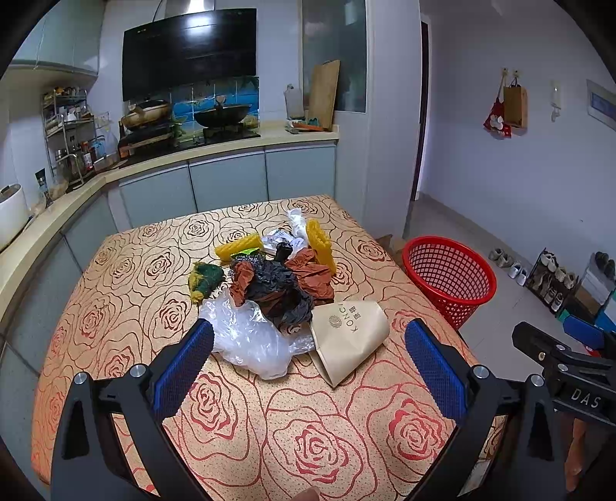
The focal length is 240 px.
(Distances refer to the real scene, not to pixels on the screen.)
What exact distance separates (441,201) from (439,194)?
0.08m

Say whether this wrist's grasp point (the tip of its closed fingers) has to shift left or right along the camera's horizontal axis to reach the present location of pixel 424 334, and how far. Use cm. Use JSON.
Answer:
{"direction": "right", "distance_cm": 5.2}

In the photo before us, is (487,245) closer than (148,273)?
No

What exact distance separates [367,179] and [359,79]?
0.48 m

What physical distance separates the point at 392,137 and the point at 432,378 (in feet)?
3.59

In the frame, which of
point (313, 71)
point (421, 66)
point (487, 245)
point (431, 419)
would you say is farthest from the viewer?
point (487, 245)

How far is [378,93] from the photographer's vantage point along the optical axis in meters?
0.79

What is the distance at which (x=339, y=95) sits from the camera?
1006mm

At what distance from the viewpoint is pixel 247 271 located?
0.23m

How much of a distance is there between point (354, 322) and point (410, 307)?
11.7 centimetres

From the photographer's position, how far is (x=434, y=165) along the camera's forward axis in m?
2.09

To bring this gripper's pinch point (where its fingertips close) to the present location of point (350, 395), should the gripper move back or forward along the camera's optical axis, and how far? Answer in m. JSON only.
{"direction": "forward", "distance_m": 0.085}

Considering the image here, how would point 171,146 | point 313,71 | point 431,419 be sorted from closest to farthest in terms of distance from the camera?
point 431,419 < point 171,146 < point 313,71

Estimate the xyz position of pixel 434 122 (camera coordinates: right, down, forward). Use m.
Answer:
(1.271, -1.345, 1.863)

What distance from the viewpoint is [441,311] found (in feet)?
1.17

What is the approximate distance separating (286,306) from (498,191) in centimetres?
212.4

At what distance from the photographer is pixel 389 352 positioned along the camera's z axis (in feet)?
0.84

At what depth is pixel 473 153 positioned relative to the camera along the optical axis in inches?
62.38

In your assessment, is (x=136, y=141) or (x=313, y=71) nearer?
(x=136, y=141)

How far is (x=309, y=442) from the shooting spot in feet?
0.57

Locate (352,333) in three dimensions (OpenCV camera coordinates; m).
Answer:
(0.048, 0.082, 0.239)

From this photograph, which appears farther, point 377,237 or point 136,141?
point 377,237

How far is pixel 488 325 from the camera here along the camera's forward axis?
1.02m

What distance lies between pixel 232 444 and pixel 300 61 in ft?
6.10

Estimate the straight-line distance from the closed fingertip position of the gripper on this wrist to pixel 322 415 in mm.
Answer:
141

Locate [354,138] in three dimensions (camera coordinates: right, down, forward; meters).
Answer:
(0.218, -0.551, 1.007)

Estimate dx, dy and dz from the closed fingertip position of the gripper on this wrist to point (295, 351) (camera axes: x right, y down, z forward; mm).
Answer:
(-13, 65, 104)
